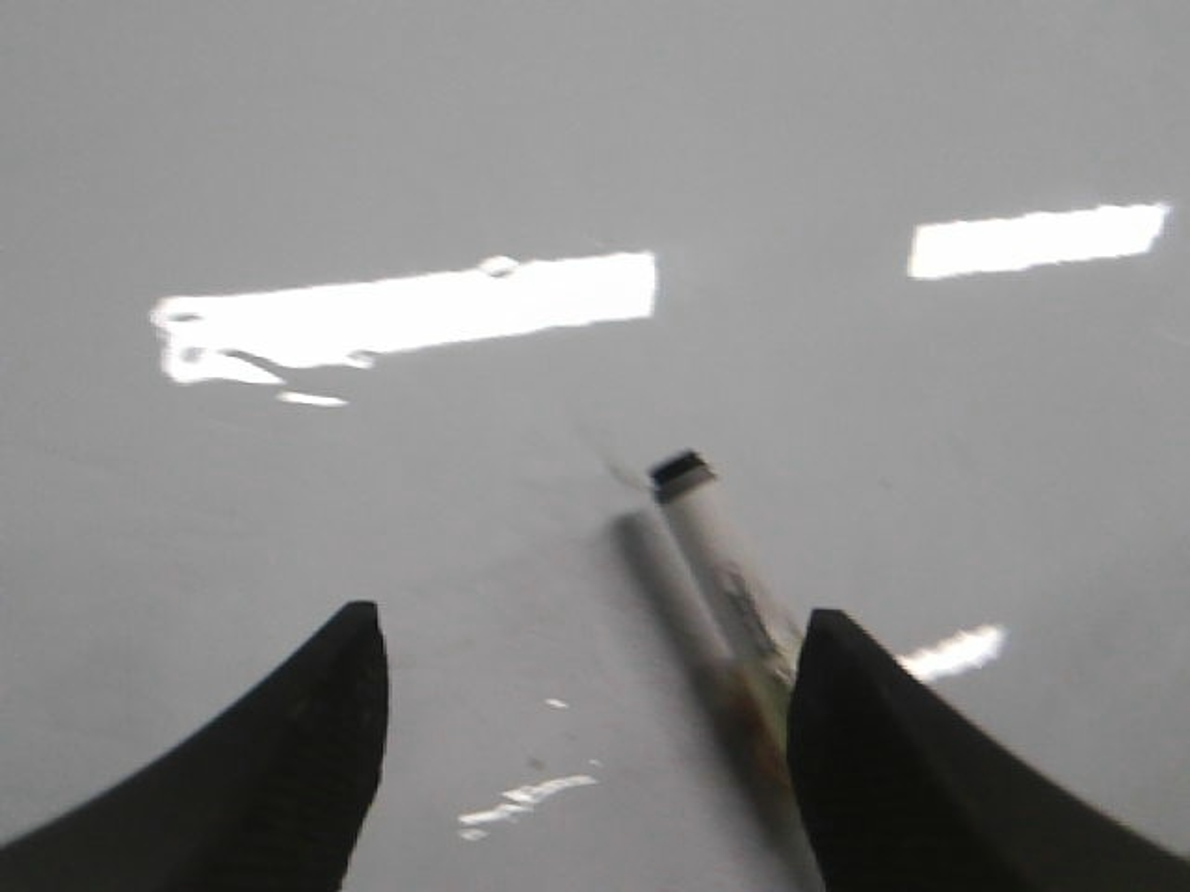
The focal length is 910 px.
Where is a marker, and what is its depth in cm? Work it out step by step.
Pixel: (763, 632)
Edge pixels: (713, 614), (767, 589)
Size in pixels = √((767 − 713)² + (614 − 589)²) = 60 px
Real size ≈ 1.4 cm
Depth = focal length × real size ÷ size in pixels = 910 × 1.4 ÷ 60 = 21.2 cm
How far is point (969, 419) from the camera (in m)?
0.291
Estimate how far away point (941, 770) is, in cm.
7.8
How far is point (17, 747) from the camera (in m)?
0.172
